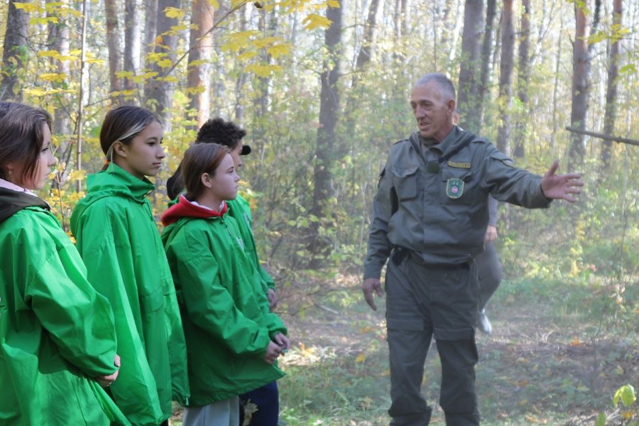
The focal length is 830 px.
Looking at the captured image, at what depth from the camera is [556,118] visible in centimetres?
2199

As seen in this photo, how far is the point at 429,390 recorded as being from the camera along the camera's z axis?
22.8ft

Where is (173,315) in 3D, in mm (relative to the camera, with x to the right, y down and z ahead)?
(-639, 454, 3705)

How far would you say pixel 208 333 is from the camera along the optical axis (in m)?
4.00

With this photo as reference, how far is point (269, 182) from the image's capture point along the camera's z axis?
11.6 meters

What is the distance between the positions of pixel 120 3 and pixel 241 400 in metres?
26.5

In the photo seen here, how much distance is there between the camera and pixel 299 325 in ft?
30.4

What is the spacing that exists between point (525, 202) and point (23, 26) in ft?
22.7

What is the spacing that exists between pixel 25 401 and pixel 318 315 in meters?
7.21

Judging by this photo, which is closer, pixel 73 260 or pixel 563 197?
pixel 73 260

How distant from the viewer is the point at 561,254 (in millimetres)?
12975

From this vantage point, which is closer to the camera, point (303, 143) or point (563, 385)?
point (563, 385)

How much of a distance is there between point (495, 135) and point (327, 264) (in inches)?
186

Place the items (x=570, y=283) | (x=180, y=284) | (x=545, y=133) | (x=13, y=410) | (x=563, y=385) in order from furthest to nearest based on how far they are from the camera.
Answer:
(x=545, y=133)
(x=570, y=283)
(x=563, y=385)
(x=180, y=284)
(x=13, y=410)

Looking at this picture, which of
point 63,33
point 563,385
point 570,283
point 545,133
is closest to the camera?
point 563,385

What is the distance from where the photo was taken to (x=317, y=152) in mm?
12390

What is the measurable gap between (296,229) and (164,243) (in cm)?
801

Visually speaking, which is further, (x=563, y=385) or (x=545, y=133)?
(x=545, y=133)

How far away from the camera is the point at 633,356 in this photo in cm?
765

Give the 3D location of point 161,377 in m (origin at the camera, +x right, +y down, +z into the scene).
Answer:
(-0.67, 0.71, 3.59)

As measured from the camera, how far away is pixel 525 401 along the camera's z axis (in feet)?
21.9

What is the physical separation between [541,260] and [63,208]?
8.43m

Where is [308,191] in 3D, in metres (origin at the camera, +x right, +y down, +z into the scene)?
(-0.14, -0.31, 12.22)
